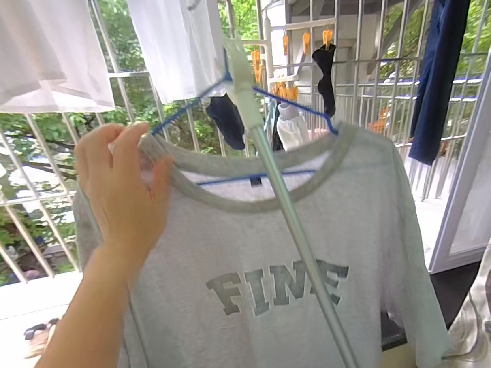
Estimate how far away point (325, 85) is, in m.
0.833
